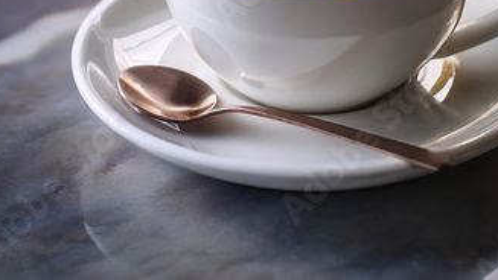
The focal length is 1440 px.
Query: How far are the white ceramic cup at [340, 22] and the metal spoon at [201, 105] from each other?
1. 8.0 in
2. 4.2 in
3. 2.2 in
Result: 3
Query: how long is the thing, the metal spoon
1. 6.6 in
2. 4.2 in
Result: 2
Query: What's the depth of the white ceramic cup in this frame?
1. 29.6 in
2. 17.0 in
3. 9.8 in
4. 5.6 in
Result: 2
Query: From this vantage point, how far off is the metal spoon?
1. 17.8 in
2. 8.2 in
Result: 1
